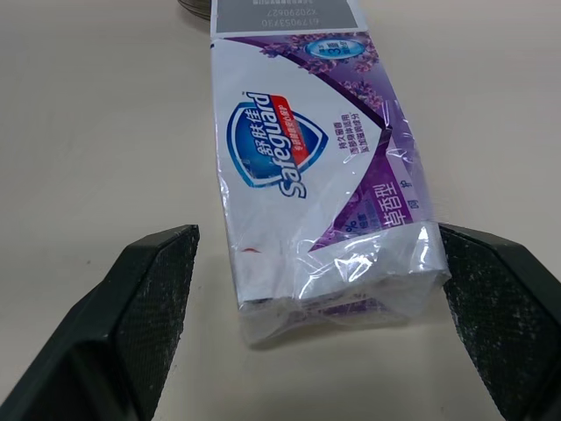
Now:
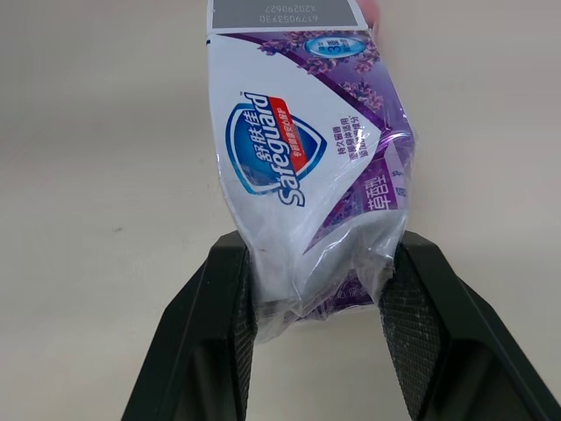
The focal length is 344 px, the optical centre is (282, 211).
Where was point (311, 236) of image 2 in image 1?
moved
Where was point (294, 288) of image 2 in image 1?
moved
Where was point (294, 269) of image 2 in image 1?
moved
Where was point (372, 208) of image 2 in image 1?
moved
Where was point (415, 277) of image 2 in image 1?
on the gripper
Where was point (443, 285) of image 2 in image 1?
on the gripper
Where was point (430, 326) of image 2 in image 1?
on the gripper
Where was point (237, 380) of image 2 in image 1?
on the gripper
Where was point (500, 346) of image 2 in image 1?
on the gripper
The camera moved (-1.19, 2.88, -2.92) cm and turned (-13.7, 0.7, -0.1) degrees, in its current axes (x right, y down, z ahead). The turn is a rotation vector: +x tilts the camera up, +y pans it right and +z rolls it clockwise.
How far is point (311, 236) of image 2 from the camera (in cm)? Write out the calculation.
Match in image 1: it moved, so can't triangulate
Depth ≈ 8.0 cm
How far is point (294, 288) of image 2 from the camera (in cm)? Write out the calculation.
Match in image 1: it moved, so can't triangulate
Depth ≈ 7.6 cm
